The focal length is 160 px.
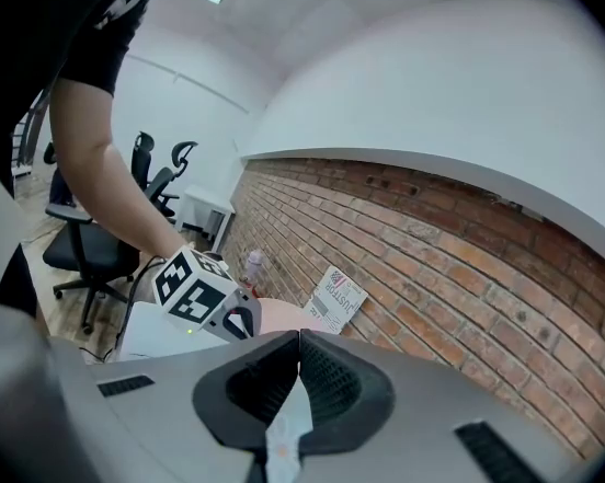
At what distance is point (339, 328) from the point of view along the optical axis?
528 mm

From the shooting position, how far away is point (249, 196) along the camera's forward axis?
1795mm

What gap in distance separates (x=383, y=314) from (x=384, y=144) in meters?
0.559

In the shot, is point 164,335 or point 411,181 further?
point 411,181

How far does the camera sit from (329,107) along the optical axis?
32.11 inches

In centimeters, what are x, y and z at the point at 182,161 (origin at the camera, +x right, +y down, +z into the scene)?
(-71.9, -49.1, 81.0)

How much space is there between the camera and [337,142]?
0.670 metres

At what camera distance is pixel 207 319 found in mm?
173

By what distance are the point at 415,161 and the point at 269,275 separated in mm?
933

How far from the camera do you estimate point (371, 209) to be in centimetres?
62.3

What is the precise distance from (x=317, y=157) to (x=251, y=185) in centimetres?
118.6

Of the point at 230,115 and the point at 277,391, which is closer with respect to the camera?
the point at 277,391

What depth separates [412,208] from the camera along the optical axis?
1.636 feet

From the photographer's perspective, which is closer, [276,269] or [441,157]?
[441,157]

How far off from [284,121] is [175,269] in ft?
5.320

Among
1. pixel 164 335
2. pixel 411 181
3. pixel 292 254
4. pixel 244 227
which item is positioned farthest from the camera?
pixel 244 227

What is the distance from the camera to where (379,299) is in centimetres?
49.6

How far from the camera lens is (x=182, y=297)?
0.148 meters

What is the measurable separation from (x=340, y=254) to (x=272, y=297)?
0.498 meters

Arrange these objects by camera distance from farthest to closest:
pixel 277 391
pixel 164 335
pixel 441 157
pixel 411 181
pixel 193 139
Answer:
pixel 193 139, pixel 411 181, pixel 441 157, pixel 164 335, pixel 277 391

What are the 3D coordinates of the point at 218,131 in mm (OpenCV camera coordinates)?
(-1256, -1679, 2088)

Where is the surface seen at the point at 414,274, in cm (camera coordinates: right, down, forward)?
(33.8, 9.6, 44.0)

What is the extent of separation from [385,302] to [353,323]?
0.449 feet
